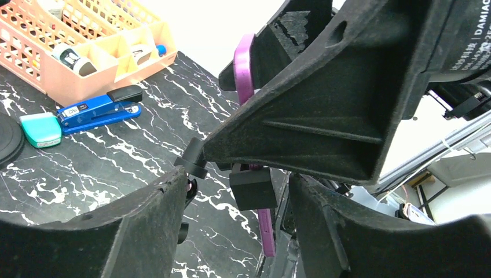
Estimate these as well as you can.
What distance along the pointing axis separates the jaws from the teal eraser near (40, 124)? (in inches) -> 7.0 in
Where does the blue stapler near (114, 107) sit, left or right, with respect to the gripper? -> left
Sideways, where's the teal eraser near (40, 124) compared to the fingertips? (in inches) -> left by 11.9 in
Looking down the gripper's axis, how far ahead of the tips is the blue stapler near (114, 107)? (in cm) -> 25.3 cm
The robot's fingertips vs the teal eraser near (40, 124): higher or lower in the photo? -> lower
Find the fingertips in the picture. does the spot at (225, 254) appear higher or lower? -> lower
